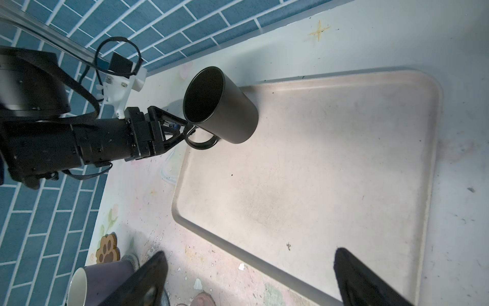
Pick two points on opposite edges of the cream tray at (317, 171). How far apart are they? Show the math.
Actual size ≈ 39.0 cm
Edges: (181, 167), (431, 195)
Apparent size = √((431 - 181)² + (195 - 167)²) = 252 px
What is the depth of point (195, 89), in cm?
27.0
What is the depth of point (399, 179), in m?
0.192
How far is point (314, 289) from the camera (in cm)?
21.3
